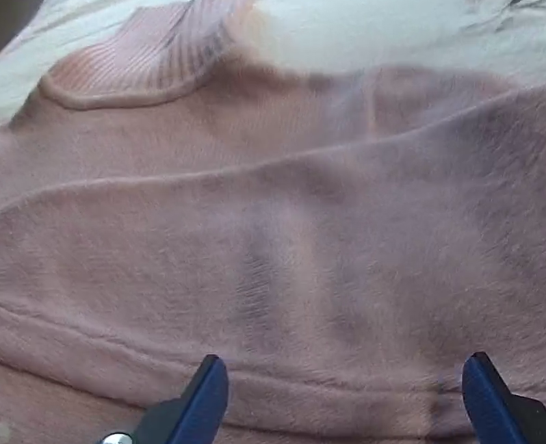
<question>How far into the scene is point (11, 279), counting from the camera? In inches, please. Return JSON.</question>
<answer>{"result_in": 8.4}</answer>
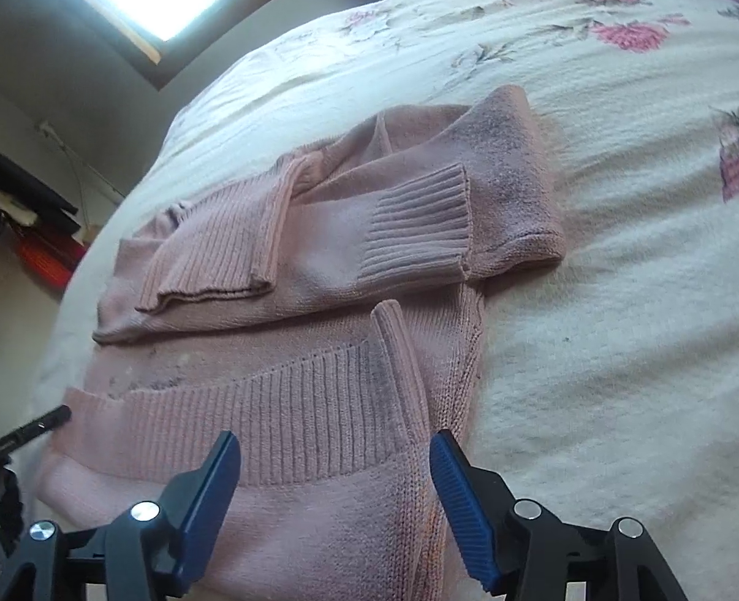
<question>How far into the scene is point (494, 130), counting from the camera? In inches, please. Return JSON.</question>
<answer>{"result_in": 9.6}</answer>
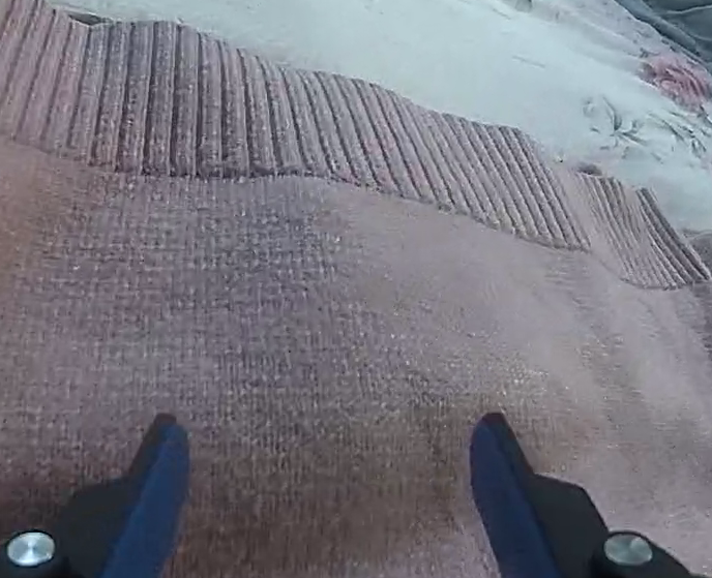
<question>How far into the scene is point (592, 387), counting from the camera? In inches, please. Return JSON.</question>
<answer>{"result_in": 9.0}</answer>
